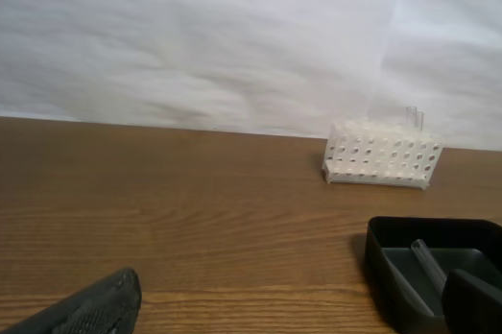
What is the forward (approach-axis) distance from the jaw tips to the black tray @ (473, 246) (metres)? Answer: 0.258
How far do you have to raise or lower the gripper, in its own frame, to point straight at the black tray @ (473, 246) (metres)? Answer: 0.187 down
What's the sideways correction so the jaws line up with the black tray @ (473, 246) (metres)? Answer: 0.221 right
